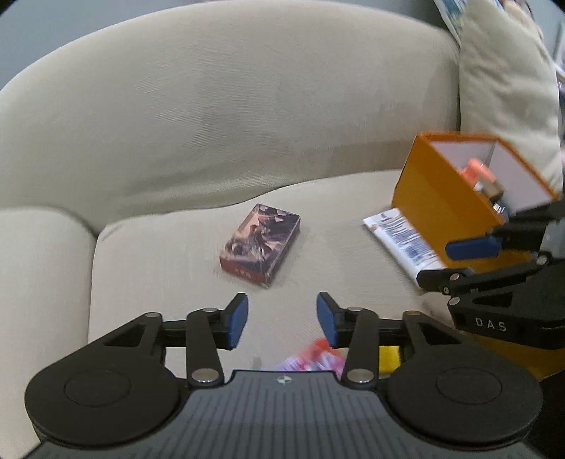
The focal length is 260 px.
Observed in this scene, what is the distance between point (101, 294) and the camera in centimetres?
24.9

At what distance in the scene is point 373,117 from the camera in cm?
36.2

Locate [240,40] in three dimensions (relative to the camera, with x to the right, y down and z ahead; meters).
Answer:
(-0.056, -0.247, 0.266)

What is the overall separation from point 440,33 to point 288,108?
1.224 ft

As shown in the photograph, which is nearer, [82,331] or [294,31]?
[82,331]

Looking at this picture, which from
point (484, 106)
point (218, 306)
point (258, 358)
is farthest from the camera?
point (484, 106)

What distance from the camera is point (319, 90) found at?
323 mm

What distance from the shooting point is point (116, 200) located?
31.3 centimetres

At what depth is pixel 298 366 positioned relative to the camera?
7.48 inches

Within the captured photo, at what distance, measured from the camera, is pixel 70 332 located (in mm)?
210

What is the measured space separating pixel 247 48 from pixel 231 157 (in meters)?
0.15

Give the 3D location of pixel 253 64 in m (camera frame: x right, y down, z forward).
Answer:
(-0.041, -0.216, 0.285)

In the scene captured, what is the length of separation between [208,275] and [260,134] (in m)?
0.19

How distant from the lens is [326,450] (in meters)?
0.04

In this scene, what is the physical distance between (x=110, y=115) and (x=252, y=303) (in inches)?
11.46

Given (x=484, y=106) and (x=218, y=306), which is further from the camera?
(x=484, y=106)

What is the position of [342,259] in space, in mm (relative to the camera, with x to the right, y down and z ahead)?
(62, 27, 279)

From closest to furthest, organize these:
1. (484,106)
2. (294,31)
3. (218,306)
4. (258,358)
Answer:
1. (258,358)
2. (218,306)
3. (294,31)
4. (484,106)

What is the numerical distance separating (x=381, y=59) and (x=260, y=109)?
21.1 cm

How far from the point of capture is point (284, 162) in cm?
36.0

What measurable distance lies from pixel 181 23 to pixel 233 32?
0.07 metres

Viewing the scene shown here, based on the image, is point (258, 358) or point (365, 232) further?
point (365, 232)

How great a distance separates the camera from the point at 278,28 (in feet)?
0.89
